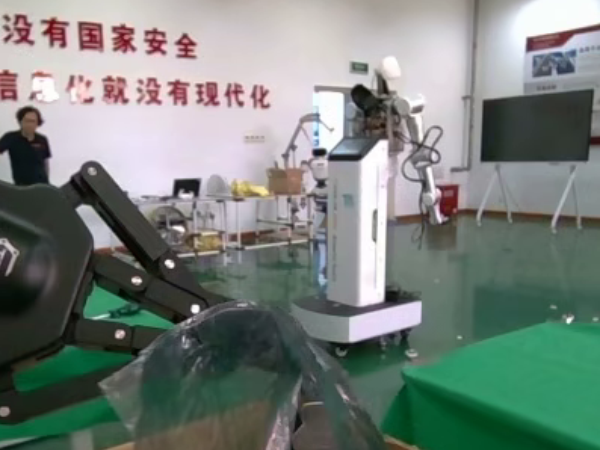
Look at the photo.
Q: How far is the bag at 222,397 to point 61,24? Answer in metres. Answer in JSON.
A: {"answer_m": 5.86}
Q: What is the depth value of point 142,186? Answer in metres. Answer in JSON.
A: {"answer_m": 5.78}
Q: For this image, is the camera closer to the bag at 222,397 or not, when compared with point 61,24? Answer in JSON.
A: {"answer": true}
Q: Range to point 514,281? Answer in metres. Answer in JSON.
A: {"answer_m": 4.81}
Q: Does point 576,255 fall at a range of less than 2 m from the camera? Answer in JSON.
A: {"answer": false}
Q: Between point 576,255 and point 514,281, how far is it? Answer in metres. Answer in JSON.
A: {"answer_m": 1.19}
